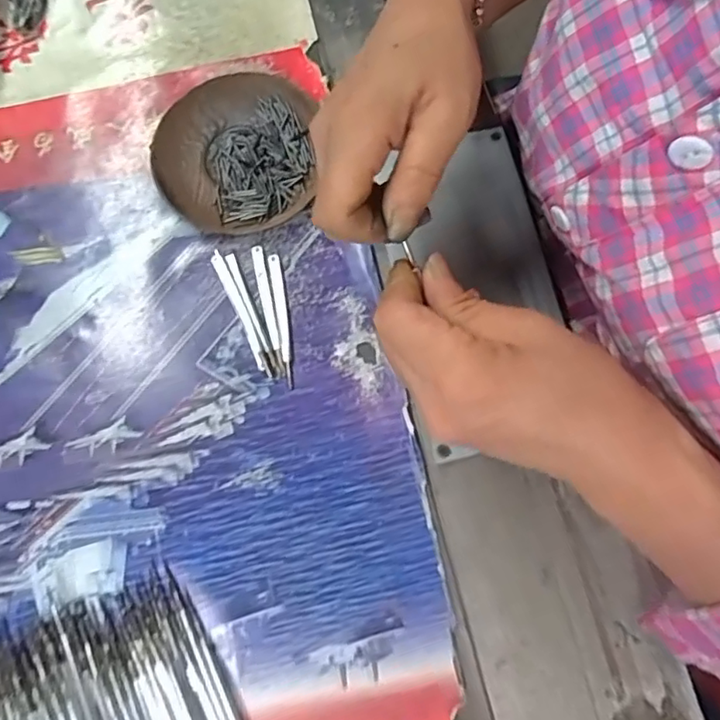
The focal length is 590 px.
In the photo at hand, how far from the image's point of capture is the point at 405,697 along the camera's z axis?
0.35m

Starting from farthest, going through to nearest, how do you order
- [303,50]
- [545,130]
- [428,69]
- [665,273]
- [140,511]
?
1. [303,50]
2. [140,511]
3. [545,130]
4. [665,273]
5. [428,69]

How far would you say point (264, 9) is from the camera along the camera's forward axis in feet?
1.30

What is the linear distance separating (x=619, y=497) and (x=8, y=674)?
31.3cm

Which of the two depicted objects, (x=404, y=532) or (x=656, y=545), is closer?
(x=656, y=545)

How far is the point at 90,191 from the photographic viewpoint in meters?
0.37

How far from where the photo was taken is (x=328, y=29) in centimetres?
40.1

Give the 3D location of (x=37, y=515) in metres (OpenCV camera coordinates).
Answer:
(-0.192, 0.090, 0.344)

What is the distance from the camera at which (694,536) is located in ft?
0.86

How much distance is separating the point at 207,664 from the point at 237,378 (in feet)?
0.50

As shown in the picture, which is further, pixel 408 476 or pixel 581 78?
pixel 408 476

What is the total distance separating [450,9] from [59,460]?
12.89 inches

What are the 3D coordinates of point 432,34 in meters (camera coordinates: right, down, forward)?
(0.031, -0.142, 0.241)

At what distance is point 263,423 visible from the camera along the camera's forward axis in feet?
1.19

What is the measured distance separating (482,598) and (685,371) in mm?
168

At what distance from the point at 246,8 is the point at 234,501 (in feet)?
1.14

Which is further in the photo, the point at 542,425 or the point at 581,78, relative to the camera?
the point at 581,78

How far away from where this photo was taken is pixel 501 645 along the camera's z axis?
0.35m

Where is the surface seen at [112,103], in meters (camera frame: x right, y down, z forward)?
(-0.179, -0.185, 0.379)

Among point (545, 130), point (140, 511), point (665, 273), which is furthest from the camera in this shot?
point (140, 511)

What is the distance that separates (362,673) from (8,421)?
25.0cm

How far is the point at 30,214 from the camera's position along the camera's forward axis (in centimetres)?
36.7

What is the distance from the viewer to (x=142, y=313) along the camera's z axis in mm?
363
